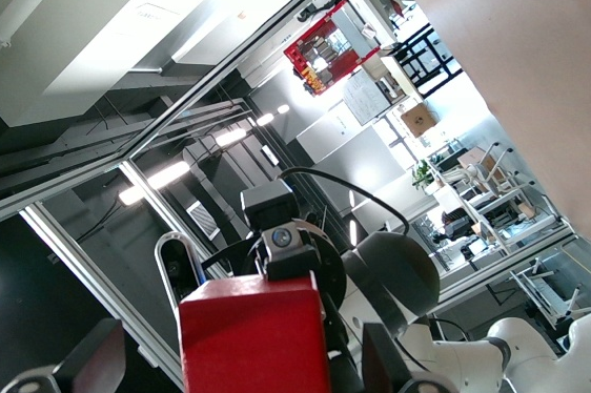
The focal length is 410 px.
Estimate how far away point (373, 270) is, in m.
0.36
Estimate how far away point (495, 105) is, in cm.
123.5
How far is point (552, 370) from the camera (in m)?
0.73
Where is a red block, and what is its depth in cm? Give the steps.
Position in the image: (251, 329)
Opposite edges: (183, 364), (325, 351)
Apparent size = sqrt((325 - 183)^2 + (364 - 351)^2) = 143 px
Physical size ≈ 5.9 cm
Depth = focal length * physical size / apparent size = 410 * 5.9 / 143 = 16.9 cm
